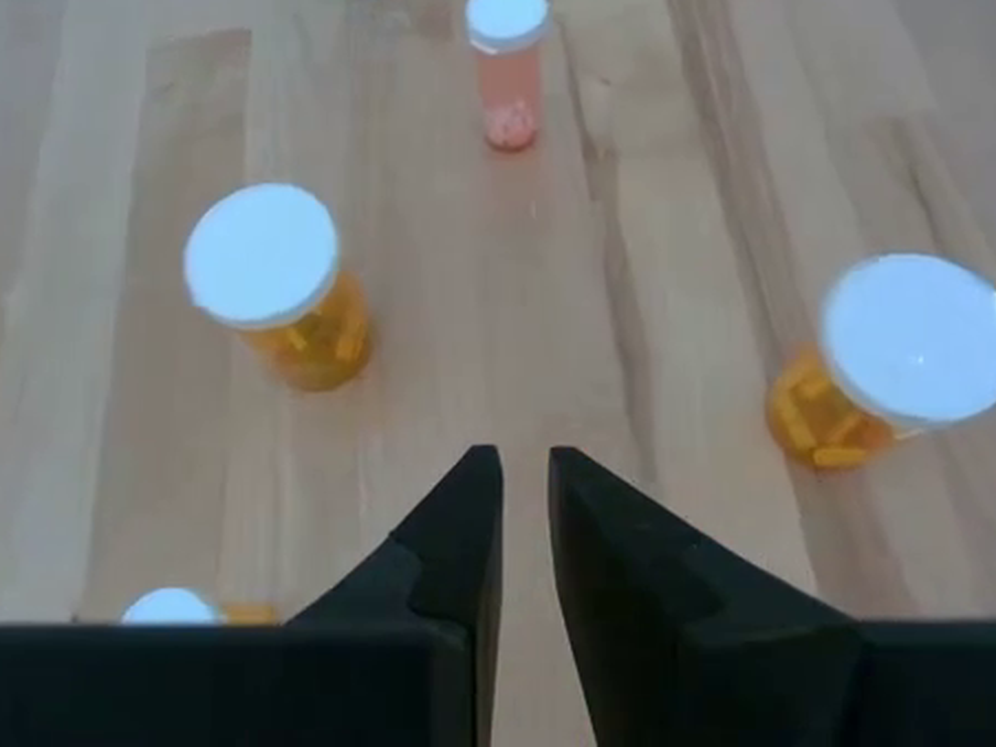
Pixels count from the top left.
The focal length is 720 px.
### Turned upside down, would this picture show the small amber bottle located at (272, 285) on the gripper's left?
no

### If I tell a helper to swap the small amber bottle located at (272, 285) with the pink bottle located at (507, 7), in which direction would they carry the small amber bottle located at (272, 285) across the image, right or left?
right

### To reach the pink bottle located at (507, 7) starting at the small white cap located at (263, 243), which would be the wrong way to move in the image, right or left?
left

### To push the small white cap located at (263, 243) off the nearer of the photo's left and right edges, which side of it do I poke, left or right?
right

